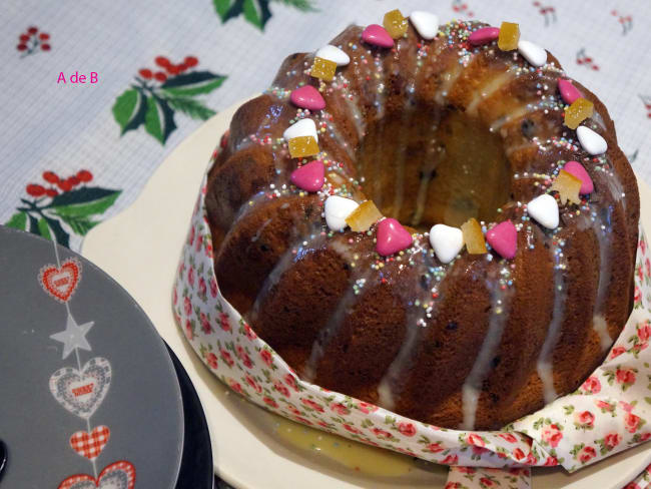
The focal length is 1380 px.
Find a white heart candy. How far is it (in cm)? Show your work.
Pixel: (446, 241)
Endpoints: (441, 224), (451, 261)
Apparent span = √((451 - 441)² + (261 - 224)²) = 38 px
Actual span ≈ 1.9 cm
Distance from the camera = focal length × actual span / apparent span = 1380 × 1.9 / 38 = 69.0 cm
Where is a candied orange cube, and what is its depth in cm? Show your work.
Pixel: (364, 216)
Endpoints: (350, 225), (377, 207)
Apparent span = √((377 - 350)² + (225 - 207)²) = 32 px
Actual span ≈ 1.6 cm
Distance from the camera = focal length × actual span / apparent span = 1380 × 1.6 / 32 = 69.0 cm
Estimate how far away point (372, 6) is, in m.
0.992
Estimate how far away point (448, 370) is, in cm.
69.8
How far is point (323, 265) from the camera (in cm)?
69.5
